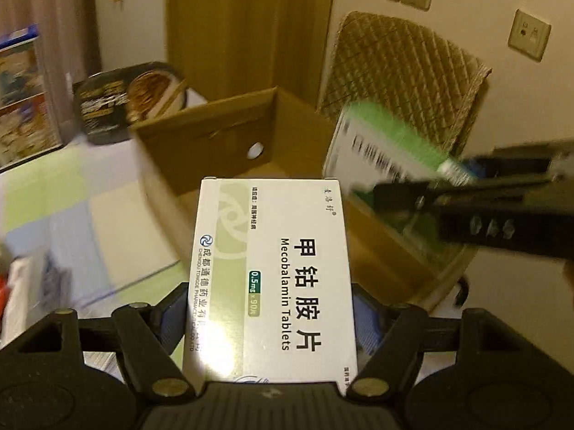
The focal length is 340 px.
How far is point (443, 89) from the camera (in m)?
0.65
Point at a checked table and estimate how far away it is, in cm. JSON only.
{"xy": [48, 217], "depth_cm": 41.6}
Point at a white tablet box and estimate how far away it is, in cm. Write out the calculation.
Position in the image: (273, 281)
Edge pixels: (189, 283), (351, 285)
Apparent span = sqrt((351 - 189)**2 + (285 - 283)**2) = 162 px
True span ~ 6.4 cm
Depth = focal length * true span / apparent span = 340 * 6.4 / 162 = 13.4 cm
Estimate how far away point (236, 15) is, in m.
0.71
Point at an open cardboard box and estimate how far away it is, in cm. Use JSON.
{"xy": [232, 130], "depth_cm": 44.9}
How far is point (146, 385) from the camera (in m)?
0.06
